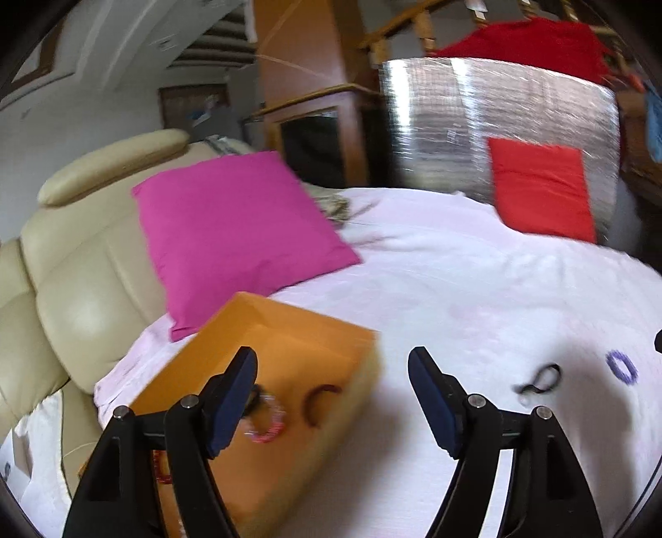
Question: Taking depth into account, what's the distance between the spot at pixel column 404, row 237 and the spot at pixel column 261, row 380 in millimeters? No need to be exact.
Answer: approximately 434mm

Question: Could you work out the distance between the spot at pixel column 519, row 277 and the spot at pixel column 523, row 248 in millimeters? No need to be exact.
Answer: approximately 152mm

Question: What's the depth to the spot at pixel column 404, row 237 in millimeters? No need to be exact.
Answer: approximately 552mm

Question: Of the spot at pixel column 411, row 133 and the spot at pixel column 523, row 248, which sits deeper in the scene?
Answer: the spot at pixel column 411, row 133

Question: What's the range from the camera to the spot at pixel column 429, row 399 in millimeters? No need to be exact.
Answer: approximately 85mm

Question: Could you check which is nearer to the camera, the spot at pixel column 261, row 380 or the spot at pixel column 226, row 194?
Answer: the spot at pixel column 261, row 380

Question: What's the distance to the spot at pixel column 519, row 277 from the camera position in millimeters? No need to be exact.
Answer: approximately 358mm

